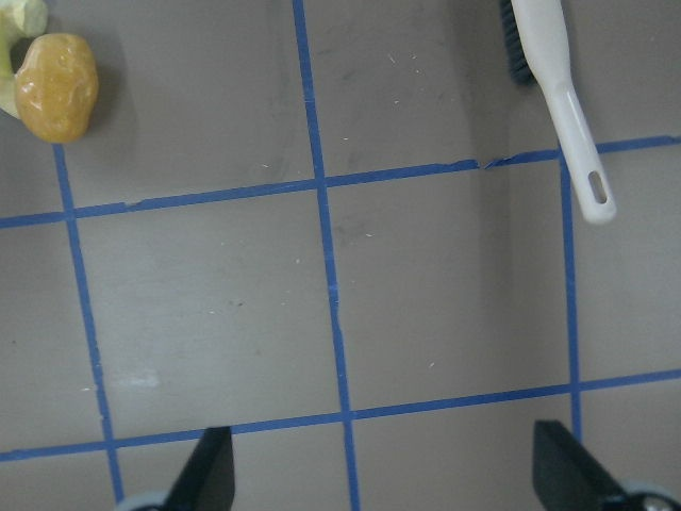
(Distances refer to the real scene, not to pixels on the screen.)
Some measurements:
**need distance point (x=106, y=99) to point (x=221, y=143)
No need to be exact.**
About 4 in, straight-line.

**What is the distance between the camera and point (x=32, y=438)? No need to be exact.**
It's roughly 20 in from the lens.

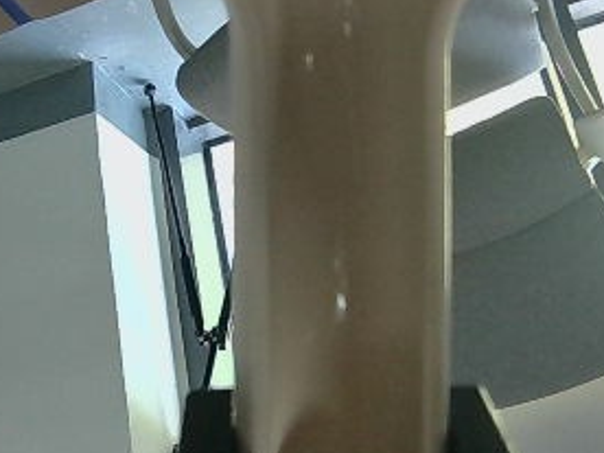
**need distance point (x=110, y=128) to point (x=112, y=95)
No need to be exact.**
About 3 in, straight-line.

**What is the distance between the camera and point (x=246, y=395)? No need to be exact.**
It's roughly 6 in from the lens.

